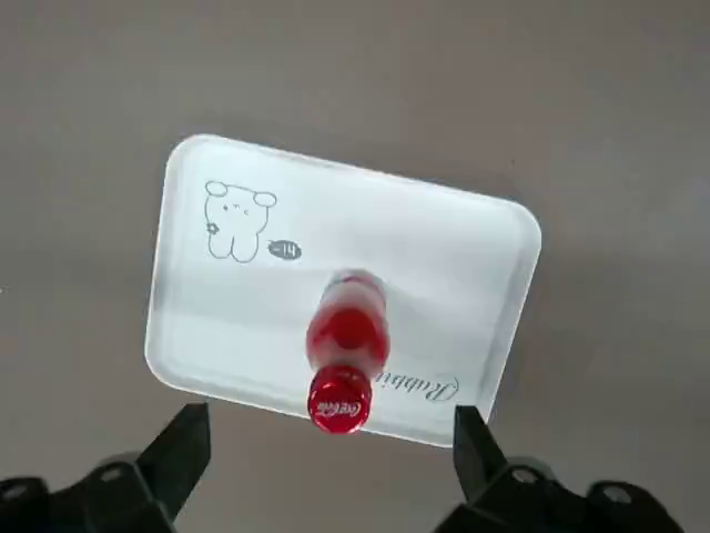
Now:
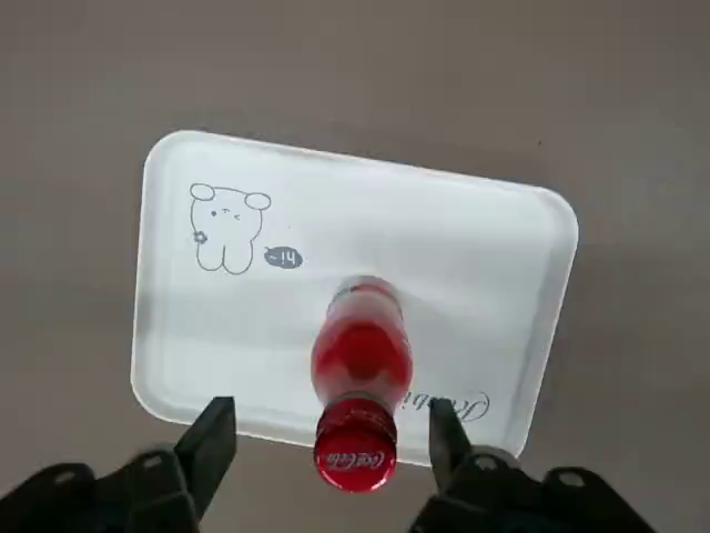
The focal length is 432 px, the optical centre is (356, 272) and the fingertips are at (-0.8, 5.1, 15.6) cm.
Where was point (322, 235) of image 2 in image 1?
[321, 232]
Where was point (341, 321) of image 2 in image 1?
[332, 307]
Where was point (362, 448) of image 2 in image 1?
[344, 400]
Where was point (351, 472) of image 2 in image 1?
[335, 417]
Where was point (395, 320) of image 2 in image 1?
[379, 308]
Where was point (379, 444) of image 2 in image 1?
[357, 399]
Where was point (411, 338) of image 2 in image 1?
[391, 325]
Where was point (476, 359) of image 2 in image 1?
[447, 347]
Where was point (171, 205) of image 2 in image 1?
[188, 199]
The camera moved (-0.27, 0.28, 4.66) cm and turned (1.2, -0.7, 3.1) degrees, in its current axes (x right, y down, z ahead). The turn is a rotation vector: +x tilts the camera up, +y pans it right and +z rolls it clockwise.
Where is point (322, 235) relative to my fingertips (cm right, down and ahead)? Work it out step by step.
Same point in image 1: (321, 232)
Lens distortion: small
With the camera's turn undone = (321, 232) rotated by (-1.2, 0.7, -3.1) degrees = (324, 243)
Parallax in y = 243 − 235 = 8 px, too small to triangulate
Depth by eye ≈ 31.4 cm
Right of the camera = (x − centre x) × depth ÷ focal length = (322 − 356) × 31.4 ÷ 432 = -2.5 cm
Down from the camera = (y − centre y) × depth ÷ focal length = (235 − 272) × 31.4 ÷ 432 = -2.7 cm
From the fingertips = (right, down, depth) − fingertips = (-2.5, -2.7, 31.4) − (-0.8, 5.1, 15.6) = (-1.7, -7.8, 15.8) cm
Would closing now pinch that exact spot? no
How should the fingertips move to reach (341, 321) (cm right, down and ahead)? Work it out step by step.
Same point in image 1: (332, 307)
Lens distortion: small
With the camera's turn undone = (332, 307) rotated by (-1.2, 0.7, -3.1) degrees = (339, 317)
Parallax in y = 317 − 321 = -4 px, too small to triangulate
Depth by eye ≈ 22.3 cm
Right of the camera = (x − centre x) × depth ÷ focal length = (341 − 356) × 22.3 ÷ 432 = -0.8 cm
Down from the camera = (y − centre y) × depth ÷ focal length = (321 − 272) × 22.3 ÷ 432 = 2.5 cm
From the fingertips = (right, down, depth) − fingertips = (-0.8, 2.5, 22.3) − (-0.8, 5.1, 15.6) = (0.0, -2.6, 6.7) cm
Would closing now pinch that exact spot? no
